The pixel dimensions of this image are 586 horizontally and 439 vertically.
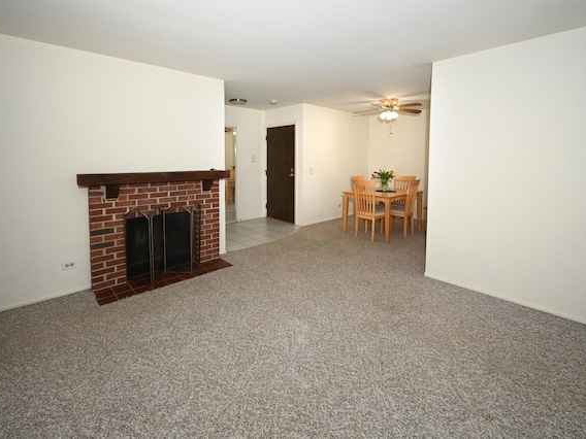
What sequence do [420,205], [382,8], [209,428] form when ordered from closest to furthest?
[209,428], [382,8], [420,205]

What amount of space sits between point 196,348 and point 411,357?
1452 mm

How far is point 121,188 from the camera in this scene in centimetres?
324

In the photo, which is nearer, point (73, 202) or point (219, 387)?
point (219, 387)

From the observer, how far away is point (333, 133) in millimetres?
6624

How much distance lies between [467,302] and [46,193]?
3.98m

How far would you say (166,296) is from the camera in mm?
3063

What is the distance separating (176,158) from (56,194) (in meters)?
1.29

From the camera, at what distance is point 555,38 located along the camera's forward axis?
8.81 feet

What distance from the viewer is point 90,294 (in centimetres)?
307

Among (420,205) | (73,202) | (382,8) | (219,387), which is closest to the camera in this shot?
(219,387)

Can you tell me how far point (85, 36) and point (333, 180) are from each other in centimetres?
496

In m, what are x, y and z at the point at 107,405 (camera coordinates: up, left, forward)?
(-0.99, 0.99, 1.69)

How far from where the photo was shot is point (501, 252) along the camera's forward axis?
313 centimetres

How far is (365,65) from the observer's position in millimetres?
3537

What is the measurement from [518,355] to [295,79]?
3.62 meters

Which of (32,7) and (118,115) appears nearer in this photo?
(32,7)

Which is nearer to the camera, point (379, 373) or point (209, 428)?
point (209, 428)

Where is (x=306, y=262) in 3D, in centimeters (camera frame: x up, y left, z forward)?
(-54, -17, 411)

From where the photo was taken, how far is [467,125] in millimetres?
3218

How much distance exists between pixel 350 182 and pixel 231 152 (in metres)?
3.58

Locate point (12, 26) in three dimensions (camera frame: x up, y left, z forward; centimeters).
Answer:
(149, 216, 242)

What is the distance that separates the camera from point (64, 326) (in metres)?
2.48
